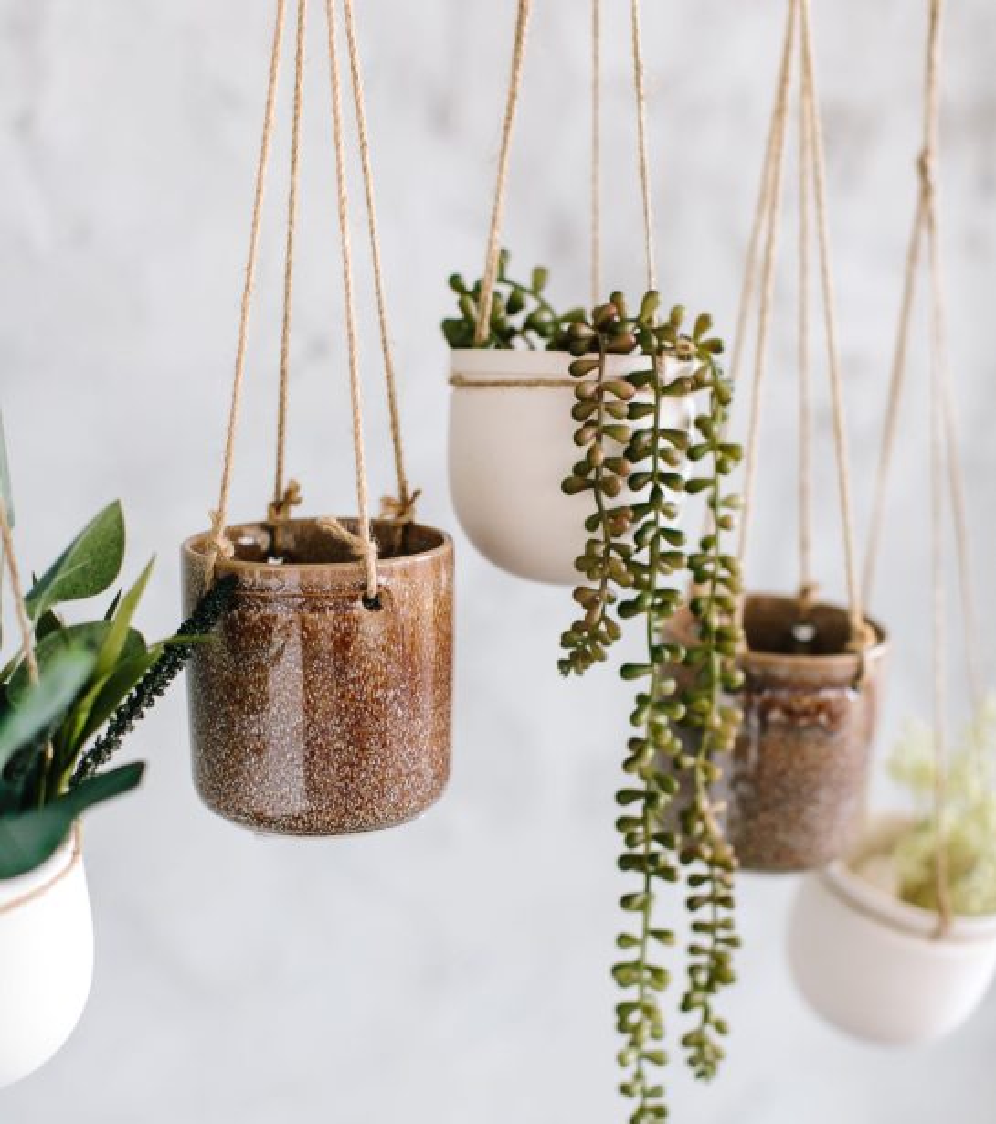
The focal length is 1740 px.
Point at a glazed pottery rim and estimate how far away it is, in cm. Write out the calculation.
Location: (315, 567)
Edge pixels: (183, 552), (452, 549)
Apparent size = sqrt((452 - 183)^2 + (552 - 549)^2) = 269 px
True size: about 12.1 cm
Depth = focal length * true size / apparent size = 1740 * 12.1 / 269 = 78.3 cm
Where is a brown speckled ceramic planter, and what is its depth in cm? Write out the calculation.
Location: (322, 680)
Edge pixels: (300, 834), (348, 519)
Apparent size = sqrt((348 - 300)^2 + (834 - 519)^2) = 319 px
True size: about 14.0 cm
Depth = focal length * true size / apparent size = 1740 * 14.0 / 319 = 76.4 cm
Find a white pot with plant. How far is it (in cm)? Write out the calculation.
Location: (530, 426)
Edge pixels: (505, 254), (534, 580)
Apparent size = sqrt((534 - 505)^2 + (580 - 254)^2) = 327 px
True size: about 15.6 cm
Depth = focal length * true size / apparent size = 1740 * 15.6 / 327 = 83.0 cm
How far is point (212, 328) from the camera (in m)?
1.01
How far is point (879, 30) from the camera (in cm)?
116.5
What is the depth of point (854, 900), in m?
1.04
